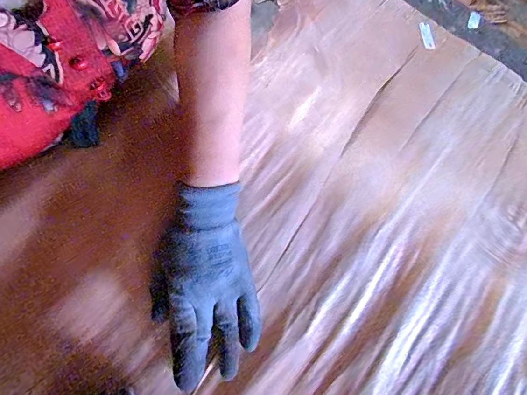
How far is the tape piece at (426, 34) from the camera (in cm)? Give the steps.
Endpoints: (423, 21), (430, 49)
Actual size ≈ 3.8 cm
Size in pixels = sqrt((430 - 423)^2 + (49 - 21)^2) = 29 px
Focal length ≈ 330 px
Distance = focal length * actual size / size in pixels = 330 * 3.8 / 29 = 43.2 cm
